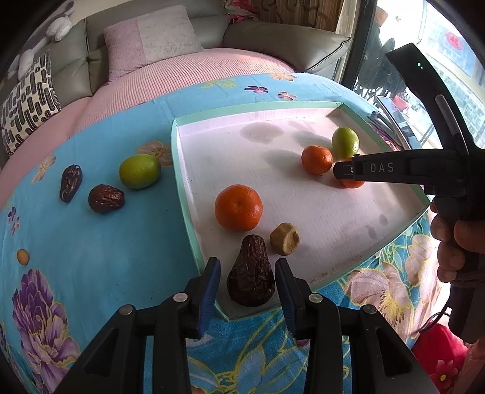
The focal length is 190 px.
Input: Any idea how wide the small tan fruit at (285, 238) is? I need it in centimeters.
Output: Approximately 2.6 cm.
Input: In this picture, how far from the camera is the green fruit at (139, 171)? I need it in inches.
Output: Approximately 6.7 in.
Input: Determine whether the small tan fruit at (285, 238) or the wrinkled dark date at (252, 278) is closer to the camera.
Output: The wrinkled dark date.
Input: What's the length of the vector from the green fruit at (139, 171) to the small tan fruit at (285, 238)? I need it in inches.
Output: Approximately 6.3 in.
